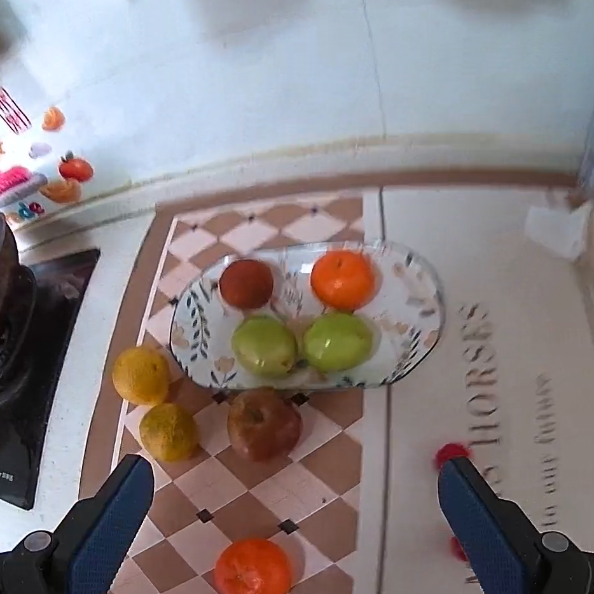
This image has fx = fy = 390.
> Determine the physical width of the bruised red apple located at <263, 423>.
roughly 6.1 cm
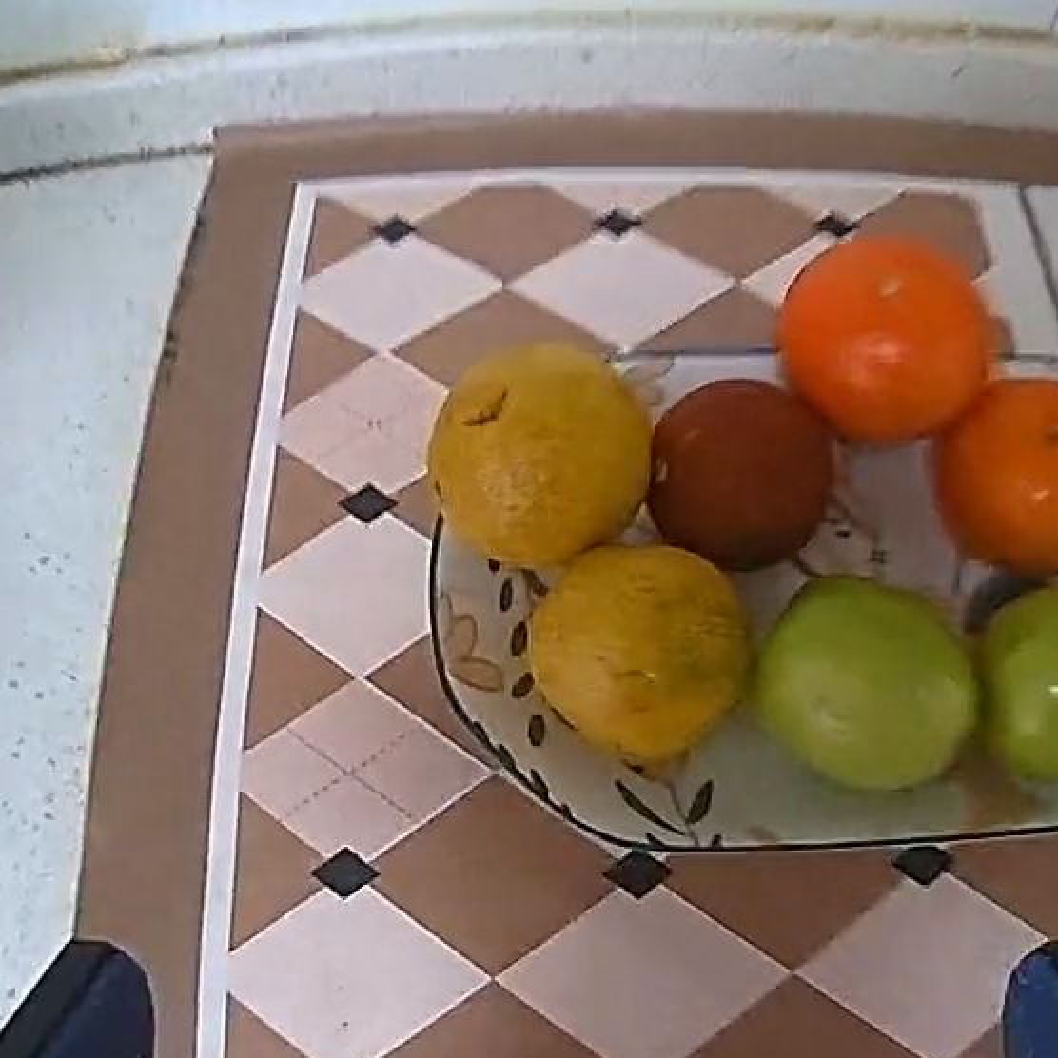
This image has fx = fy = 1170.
> Determine the physical width of the yellow lemon located at <537, 451>.
roughly 5.9 cm
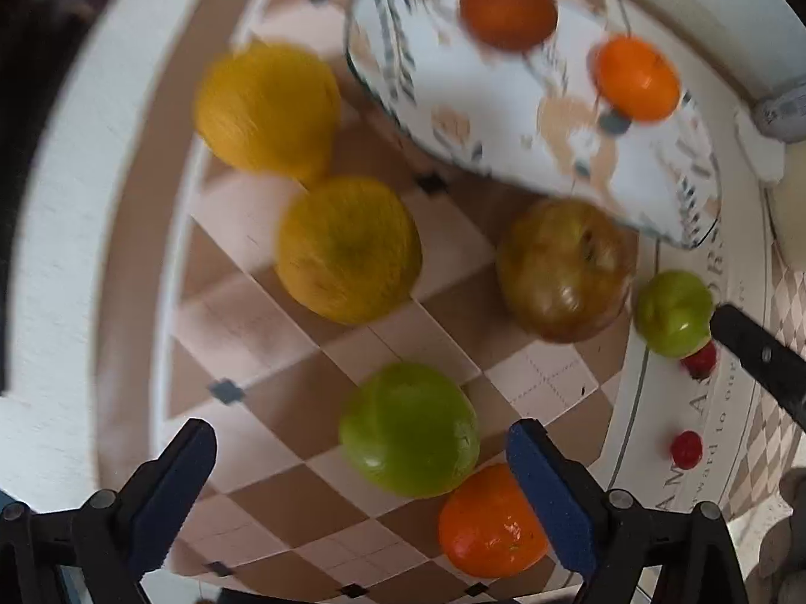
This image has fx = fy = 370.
> Determine the physical width of the lemon located at <348, 239>.
roughly 5.2 cm
